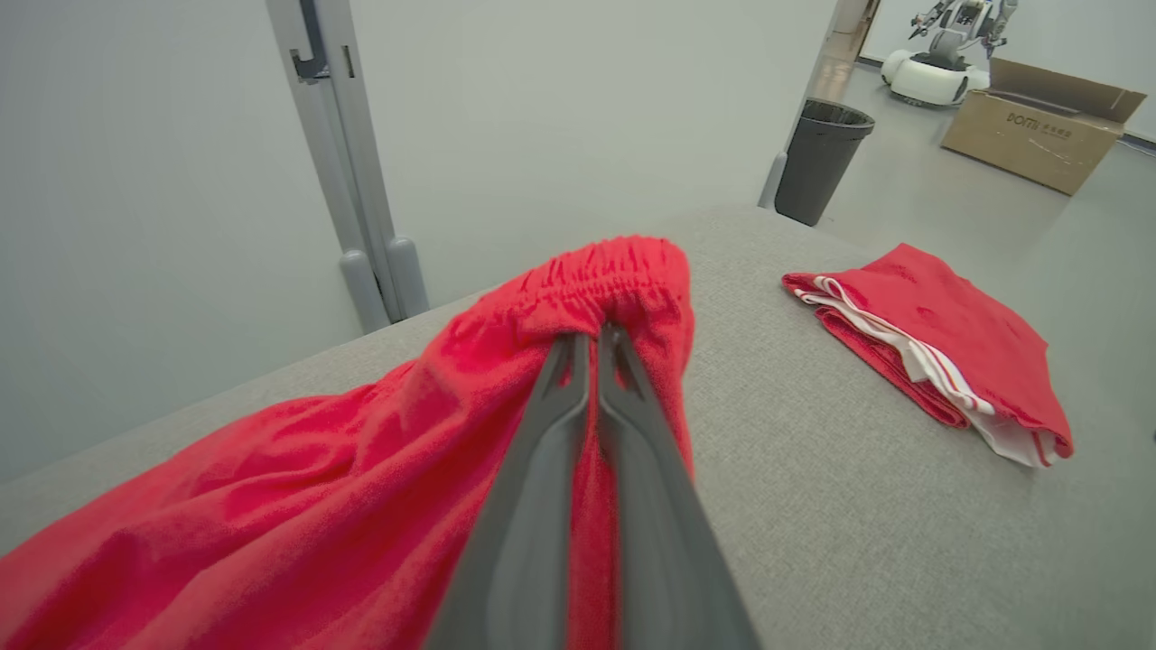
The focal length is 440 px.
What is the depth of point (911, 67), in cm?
253.9
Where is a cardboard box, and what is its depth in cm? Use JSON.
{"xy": [1037, 125], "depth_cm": 173.9}
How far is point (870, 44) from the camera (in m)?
3.322
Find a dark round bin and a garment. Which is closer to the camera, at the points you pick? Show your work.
Dark round bin: pixel (813, 143), depth: about 114.1 cm
Garment: pixel (945, 341), depth: about 35.7 cm
Comparison: 35.7 < 114.1
Closer to the camera: garment
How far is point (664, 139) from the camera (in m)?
0.902
